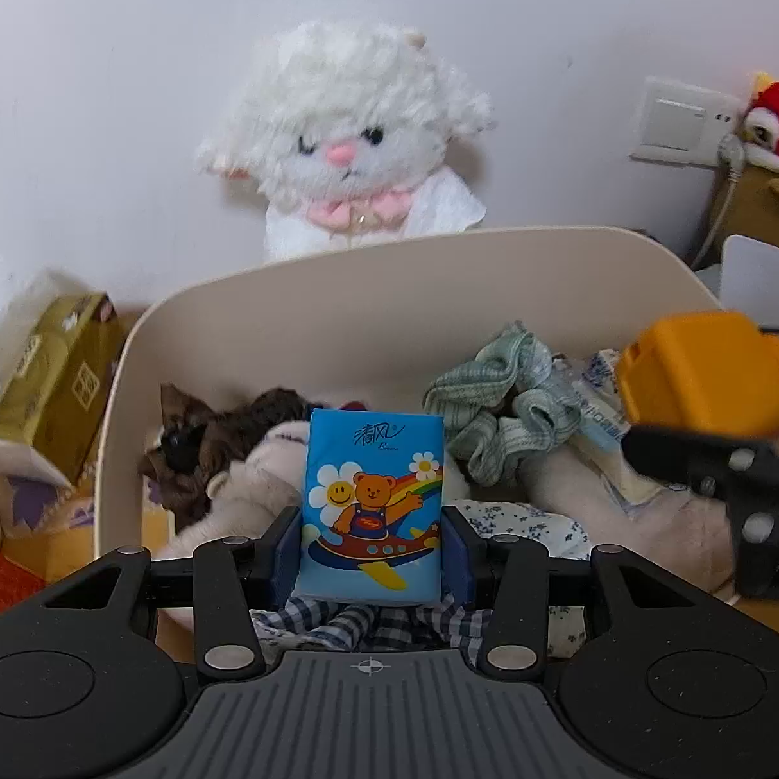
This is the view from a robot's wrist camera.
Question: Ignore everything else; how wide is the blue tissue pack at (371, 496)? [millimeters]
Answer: roughly 42 mm

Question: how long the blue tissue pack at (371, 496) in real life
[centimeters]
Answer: roughly 6.1 cm

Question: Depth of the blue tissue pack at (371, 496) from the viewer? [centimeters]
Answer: roughly 14.4 cm

